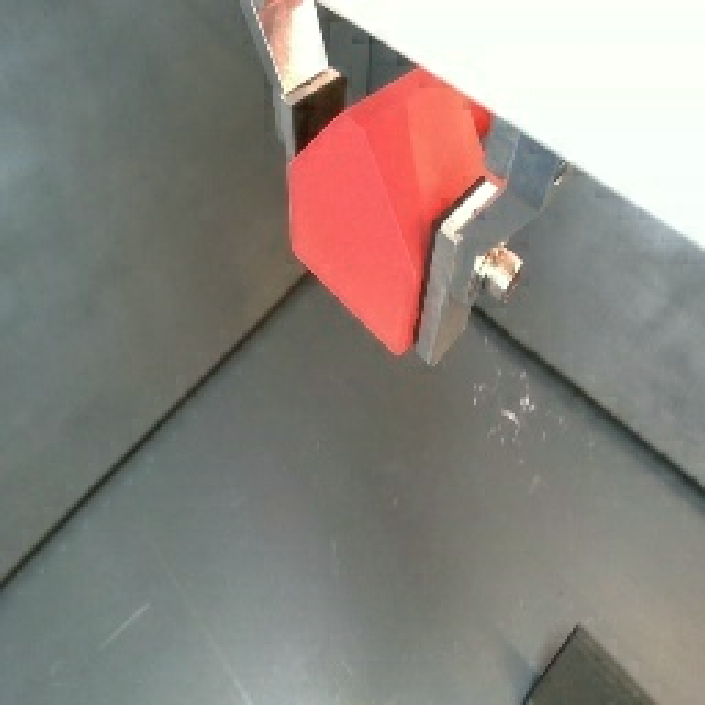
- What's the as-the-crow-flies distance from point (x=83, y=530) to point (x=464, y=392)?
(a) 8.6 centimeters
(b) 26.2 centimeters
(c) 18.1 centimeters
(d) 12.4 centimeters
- b
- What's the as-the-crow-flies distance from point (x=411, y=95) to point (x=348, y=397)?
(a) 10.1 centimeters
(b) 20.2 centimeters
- b
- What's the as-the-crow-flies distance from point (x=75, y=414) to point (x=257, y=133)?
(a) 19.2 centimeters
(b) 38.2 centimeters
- a
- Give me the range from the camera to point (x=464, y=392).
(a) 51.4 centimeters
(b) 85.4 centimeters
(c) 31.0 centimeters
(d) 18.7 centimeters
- c
